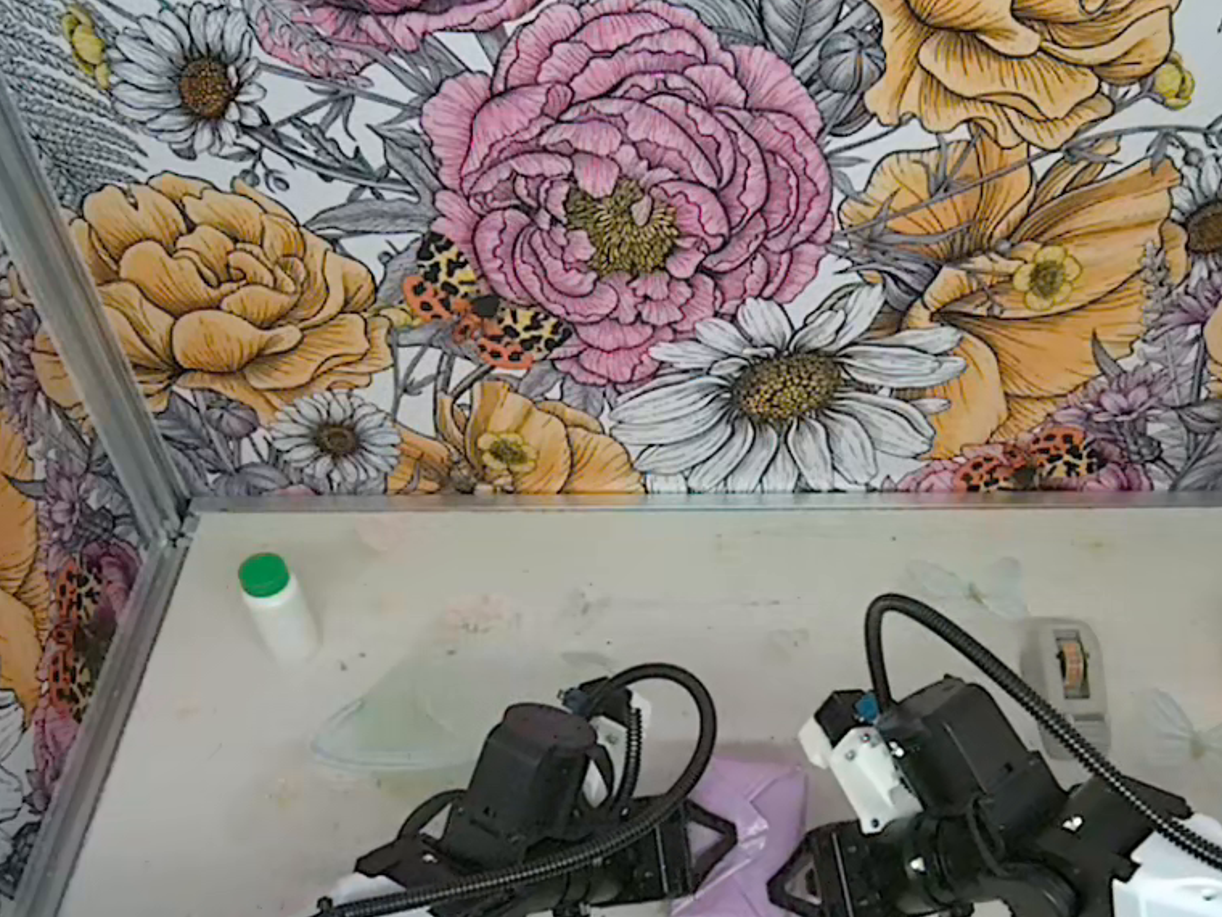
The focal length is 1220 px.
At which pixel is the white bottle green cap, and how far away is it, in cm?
(274, 599), 105.7 cm
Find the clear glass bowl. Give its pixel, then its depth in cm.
(426, 711), 108.5 cm
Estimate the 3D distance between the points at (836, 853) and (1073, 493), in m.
0.709
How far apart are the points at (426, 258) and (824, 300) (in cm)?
35.6
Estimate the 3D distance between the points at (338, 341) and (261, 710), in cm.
34.6
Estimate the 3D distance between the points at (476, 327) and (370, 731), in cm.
38.1
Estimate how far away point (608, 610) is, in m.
1.165
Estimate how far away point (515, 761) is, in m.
0.676
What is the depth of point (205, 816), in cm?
101.6
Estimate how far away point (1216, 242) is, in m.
1.075
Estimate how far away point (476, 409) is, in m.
1.199
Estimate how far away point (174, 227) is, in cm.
105.2
